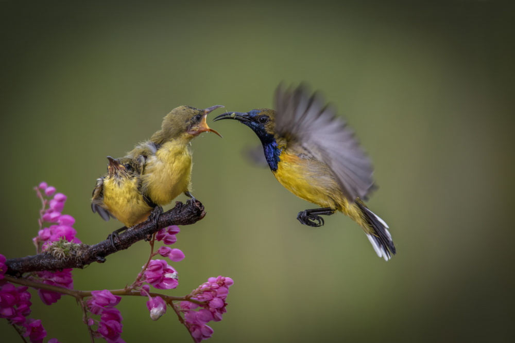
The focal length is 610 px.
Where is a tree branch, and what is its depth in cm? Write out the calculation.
Position in the image: (105, 246)
Edges: (6, 274), (204, 211)
Apparent size = √((204 - 6)² + (274 - 211)²) = 208 px
True size ≈ 9.2 cm
Depth = focal length · true size / apparent size = 610 · 9.2 / 208 = 27.0 cm
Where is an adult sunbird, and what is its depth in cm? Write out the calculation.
Position in the image: (318, 160)
Edges: (276, 91), (393, 253)
Apparent size = √((393 - 276)² + (253 - 91)²) = 200 px
True size ≈ 10.5 cm
Depth = focal length · true size / apparent size = 610 · 10.5 / 200 = 32.0 cm
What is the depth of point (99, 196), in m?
0.294
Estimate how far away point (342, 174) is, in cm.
30.6
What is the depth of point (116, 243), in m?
0.268
